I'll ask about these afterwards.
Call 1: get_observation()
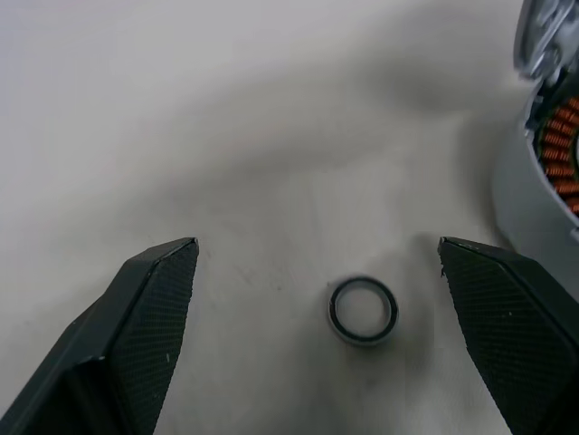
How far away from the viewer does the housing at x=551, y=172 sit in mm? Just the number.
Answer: 100
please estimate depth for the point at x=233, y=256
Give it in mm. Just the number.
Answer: 117
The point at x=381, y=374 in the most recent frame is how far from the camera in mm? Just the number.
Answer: 97
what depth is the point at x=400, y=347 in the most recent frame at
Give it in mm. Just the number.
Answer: 99
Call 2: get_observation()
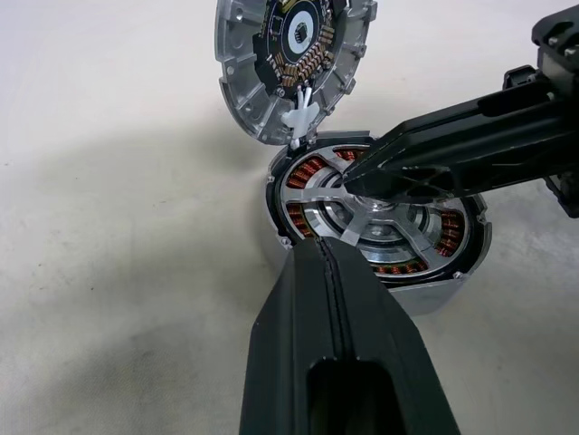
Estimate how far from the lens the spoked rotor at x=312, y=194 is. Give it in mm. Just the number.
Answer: 148
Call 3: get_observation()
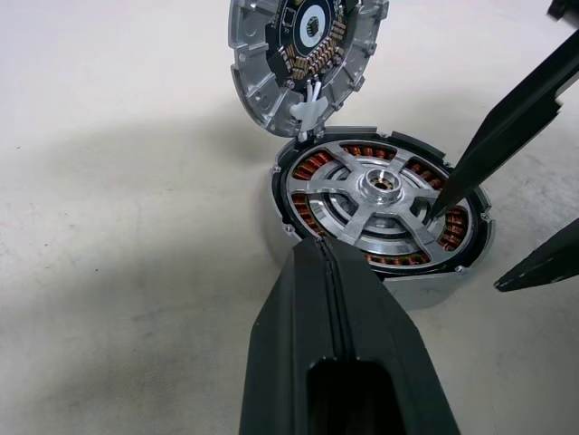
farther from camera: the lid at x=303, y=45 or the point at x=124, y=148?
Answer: point at x=124, y=148
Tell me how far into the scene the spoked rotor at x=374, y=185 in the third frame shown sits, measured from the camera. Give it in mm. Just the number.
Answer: 149
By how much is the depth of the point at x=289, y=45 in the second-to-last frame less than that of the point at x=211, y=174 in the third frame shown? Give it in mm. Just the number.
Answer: 43
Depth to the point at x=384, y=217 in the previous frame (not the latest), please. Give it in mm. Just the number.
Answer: 140
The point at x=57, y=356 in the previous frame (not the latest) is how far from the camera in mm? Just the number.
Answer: 123
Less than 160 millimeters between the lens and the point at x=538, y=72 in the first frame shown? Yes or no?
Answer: Yes.
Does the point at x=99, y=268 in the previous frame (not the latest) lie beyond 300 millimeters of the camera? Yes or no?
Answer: No.
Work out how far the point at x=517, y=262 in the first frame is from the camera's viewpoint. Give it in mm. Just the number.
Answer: 74
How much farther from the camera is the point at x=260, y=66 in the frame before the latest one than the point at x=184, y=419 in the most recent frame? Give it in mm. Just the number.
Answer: 23
